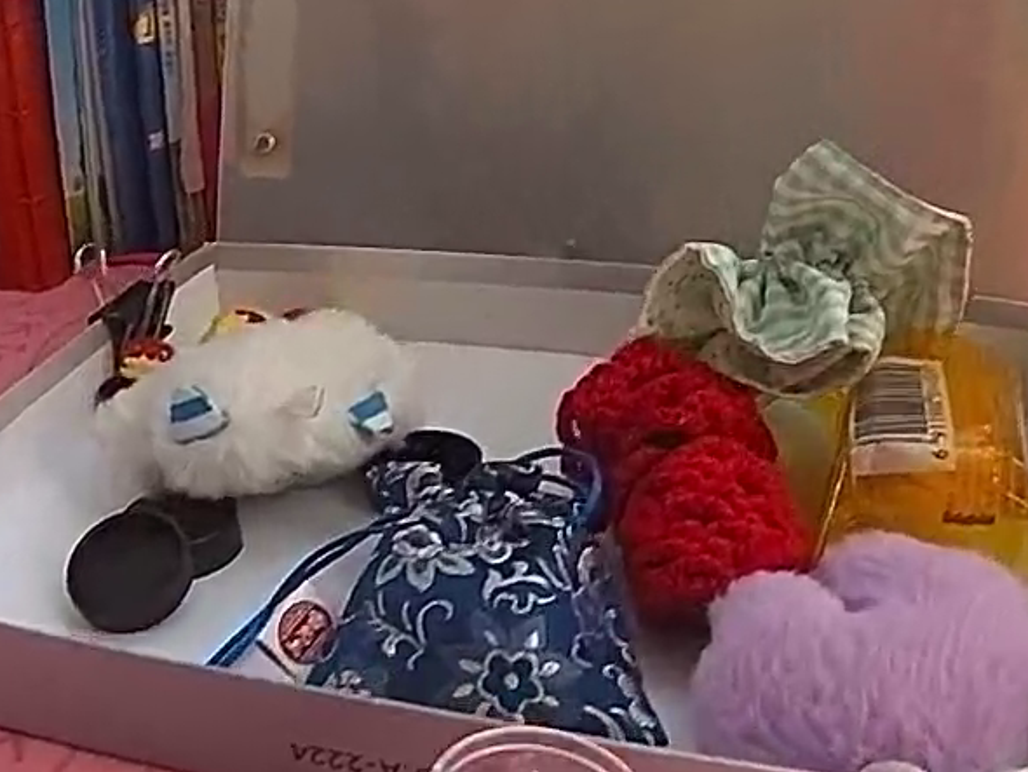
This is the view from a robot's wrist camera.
Can u tell how long the white fluffy toy at (307, 396) is
In centimetres, please.
Answer: 8.0 centimetres
Jaw opening for the white fluffy toy at (307, 396) in centimetres?
Answer: 4.7 centimetres
Can you tell me which is farther away, the silver box at (549, 2) or the white fluffy toy at (307, 396)?
Answer: the silver box
